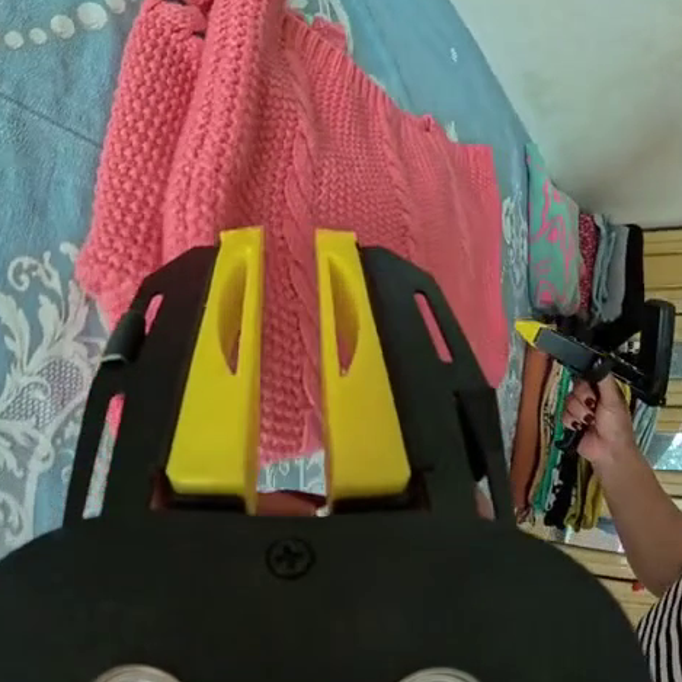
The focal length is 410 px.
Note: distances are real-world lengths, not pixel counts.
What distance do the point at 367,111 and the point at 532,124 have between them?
80.6 cm

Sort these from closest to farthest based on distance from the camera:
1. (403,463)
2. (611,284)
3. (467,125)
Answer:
(403,463) < (467,125) < (611,284)

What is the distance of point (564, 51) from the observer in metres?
0.618

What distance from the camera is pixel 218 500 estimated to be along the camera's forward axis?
67mm

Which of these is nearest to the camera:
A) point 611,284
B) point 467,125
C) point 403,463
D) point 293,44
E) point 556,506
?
point 403,463

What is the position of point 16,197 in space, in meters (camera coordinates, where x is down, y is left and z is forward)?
(-0.062, 0.155, 0.146)

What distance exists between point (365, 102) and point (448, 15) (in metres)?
0.388

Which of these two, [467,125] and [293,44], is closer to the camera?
[293,44]

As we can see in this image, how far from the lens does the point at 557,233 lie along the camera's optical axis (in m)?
0.866

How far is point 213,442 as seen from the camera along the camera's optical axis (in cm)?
7.1

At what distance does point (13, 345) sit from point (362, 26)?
42.1cm

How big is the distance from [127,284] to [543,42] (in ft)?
2.808

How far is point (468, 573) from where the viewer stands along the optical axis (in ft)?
0.182

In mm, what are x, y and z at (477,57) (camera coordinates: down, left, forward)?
(-499, -271, 608)

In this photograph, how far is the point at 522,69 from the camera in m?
0.694

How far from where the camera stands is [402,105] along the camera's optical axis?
15.95 inches

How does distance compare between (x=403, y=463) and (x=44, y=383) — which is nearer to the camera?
(x=403, y=463)

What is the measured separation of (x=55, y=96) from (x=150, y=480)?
201mm

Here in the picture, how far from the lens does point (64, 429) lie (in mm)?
184

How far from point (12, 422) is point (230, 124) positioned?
0.626 ft

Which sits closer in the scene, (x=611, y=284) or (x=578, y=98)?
(x=578, y=98)

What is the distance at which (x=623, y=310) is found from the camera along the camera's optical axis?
1160 mm

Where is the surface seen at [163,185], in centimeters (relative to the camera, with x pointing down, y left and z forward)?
(-7.5, 8.8, 17.9)
